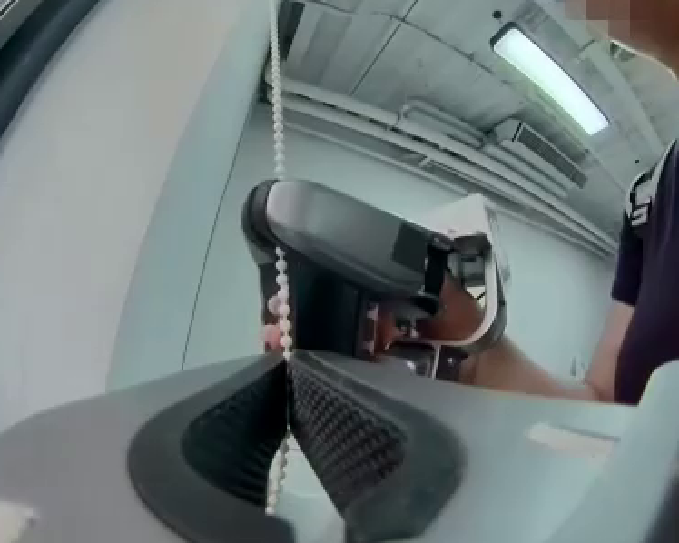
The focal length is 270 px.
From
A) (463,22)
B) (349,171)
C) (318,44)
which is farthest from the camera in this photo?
(349,171)

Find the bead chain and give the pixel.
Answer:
(278, 137)

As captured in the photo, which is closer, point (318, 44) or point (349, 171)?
point (318, 44)

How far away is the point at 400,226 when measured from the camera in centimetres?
11.6

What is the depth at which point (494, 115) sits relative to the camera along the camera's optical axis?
1961 millimetres

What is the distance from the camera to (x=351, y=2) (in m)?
1.142

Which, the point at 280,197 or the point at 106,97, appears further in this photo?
the point at 106,97

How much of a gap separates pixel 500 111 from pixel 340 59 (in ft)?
4.487

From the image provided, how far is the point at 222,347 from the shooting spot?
158.1 cm

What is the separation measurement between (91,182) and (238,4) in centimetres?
33.9

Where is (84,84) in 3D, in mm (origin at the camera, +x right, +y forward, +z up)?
(-294, 185, 212)

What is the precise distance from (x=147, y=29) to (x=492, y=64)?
6.927 ft

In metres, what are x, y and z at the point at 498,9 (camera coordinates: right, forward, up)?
(1.003, 1.073, 1.407)

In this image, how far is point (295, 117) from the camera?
1836 millimetres

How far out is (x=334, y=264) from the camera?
0.104 m

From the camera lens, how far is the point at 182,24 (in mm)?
234

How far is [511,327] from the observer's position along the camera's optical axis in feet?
8.948

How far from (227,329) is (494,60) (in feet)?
8.148
